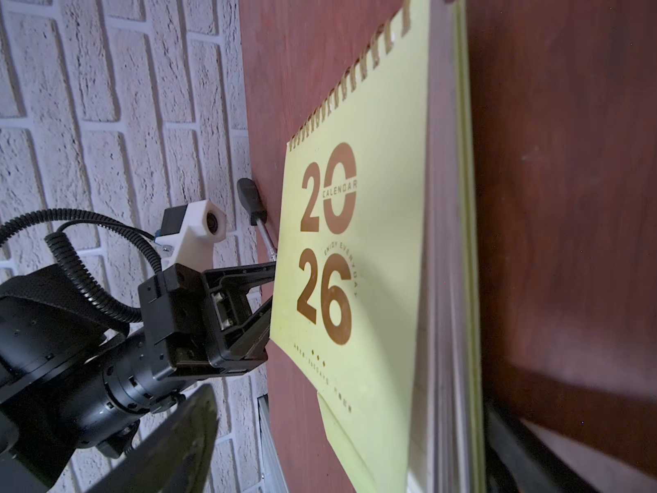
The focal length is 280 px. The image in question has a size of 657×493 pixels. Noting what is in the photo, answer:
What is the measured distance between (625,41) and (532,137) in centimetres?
2.1

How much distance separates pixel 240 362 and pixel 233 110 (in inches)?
14.64

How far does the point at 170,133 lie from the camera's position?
1.371ft

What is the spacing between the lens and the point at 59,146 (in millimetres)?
372

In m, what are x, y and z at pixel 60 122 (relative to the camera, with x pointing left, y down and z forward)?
(0.341, -0.149, 0.368)

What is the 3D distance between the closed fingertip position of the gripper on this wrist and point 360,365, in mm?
12

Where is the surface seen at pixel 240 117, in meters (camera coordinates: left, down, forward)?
(0.141, -0.195, 0.453)

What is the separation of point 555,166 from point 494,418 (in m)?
0.063

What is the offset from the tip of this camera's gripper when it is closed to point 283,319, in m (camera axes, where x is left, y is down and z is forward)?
(0.034, -0.005, 0.087)

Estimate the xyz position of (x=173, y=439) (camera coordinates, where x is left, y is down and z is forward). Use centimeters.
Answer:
(4.0, 4.6, 7.4)

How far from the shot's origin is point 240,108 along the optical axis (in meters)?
0.450

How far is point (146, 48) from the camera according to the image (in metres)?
0.388

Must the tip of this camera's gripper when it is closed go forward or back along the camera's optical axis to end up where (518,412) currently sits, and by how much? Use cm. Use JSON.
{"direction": "back", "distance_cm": 1.7}

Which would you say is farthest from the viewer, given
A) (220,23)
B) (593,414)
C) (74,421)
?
(220,23)

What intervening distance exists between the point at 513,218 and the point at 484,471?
6.4 cm

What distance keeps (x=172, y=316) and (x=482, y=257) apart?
19.9cm

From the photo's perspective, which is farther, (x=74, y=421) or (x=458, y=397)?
(x=74, y=421)

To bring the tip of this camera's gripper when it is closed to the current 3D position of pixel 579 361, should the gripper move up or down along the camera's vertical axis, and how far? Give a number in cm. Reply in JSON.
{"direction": "up", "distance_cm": 2.4}

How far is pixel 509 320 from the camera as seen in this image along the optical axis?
7.8 cm

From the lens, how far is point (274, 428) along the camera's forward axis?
0.449 m

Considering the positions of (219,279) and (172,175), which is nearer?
(219,279)

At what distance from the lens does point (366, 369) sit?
94 mm

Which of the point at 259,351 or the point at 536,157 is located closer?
the point at 536,157

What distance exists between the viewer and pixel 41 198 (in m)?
0.375

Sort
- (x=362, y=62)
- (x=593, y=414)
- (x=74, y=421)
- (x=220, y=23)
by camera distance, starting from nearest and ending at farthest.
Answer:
(x=593, y=414) < (x=362, y=62) < (x=74, y=421) < (x=220, y=23)

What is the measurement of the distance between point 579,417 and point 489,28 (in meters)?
0.097

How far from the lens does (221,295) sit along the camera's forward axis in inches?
9.27
